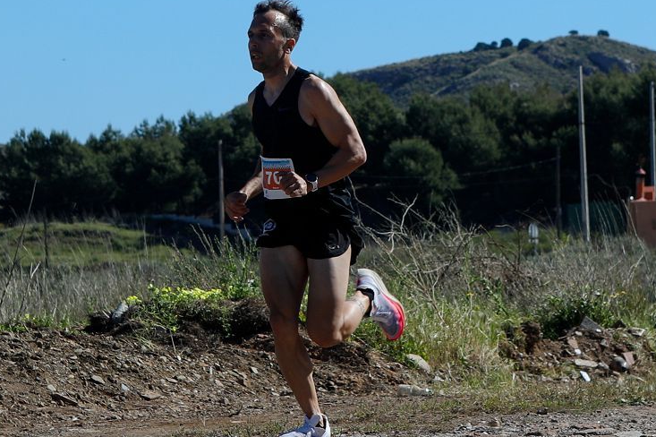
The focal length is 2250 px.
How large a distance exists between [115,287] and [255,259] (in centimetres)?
131

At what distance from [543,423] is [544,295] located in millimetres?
9405

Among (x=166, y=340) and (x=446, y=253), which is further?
(x=446, y=253)

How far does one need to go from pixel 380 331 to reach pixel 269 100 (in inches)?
251

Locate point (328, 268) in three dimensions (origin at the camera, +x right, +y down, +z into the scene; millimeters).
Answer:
(4, 214, 9691)

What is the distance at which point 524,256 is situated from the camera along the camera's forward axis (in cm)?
2241

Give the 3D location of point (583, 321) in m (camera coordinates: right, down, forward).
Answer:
(2.14, 0.86, 18.77)

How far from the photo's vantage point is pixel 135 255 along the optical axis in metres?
22.3

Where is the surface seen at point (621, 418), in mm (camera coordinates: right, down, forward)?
(1413, 963, 10834)

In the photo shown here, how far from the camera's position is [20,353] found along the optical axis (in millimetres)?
14021

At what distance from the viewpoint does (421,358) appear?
16043 mm

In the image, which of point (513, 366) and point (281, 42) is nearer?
point (281, 42)

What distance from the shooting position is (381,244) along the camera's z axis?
64.8 feet

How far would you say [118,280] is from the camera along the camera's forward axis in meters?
20.0

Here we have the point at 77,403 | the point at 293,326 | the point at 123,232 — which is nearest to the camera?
the point at 293,326

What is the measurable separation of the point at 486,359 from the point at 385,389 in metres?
1.76

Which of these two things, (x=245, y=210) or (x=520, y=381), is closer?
(x=245, y=210)

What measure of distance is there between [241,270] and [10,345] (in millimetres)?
4059

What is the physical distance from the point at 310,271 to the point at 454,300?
352 inches

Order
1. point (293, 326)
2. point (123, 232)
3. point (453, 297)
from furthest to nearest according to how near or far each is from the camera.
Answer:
point (123, 232) → point (453, 297) → point (293, 326)

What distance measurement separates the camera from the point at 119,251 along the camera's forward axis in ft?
87.9

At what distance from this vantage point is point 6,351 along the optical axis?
1398 centimetres

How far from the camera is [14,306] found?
1748cm
